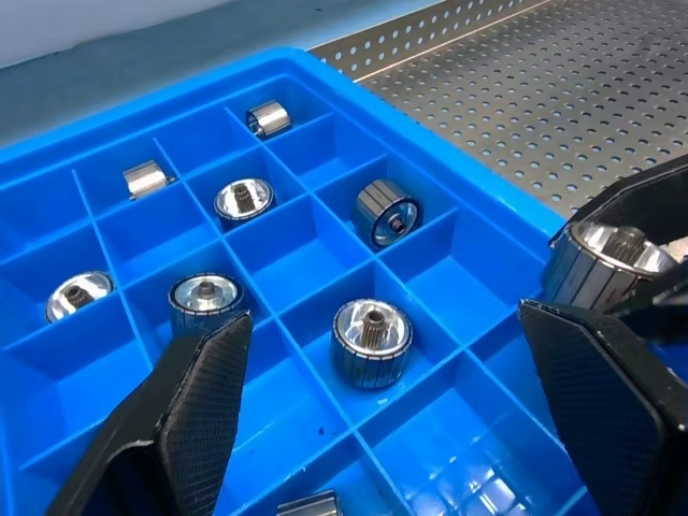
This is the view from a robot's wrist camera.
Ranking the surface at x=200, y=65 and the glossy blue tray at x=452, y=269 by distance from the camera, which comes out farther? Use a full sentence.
Between the surface at x=200, y=65 and the glossy blue tray at x=452, y=269, the object deeper in the scene is the surface at x=200, y=65.
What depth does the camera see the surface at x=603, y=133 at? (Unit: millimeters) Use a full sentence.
In camera coordinates, the surface at x=603, y=133 has a depth of 318 millimeters.
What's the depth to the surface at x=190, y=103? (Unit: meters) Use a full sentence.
The camera sees the surface at x=190, y=103 at a depth of 0.265 meters.
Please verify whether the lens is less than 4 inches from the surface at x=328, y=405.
Nope.
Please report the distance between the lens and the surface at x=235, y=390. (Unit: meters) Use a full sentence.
In this image, the depth of the surface at x=235, y=390 is roughly 0.094 meters.
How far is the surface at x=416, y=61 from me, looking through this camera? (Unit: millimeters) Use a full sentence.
In camera coordinates, the surface at x=416, y=61 has a depth of 395 millimeters.
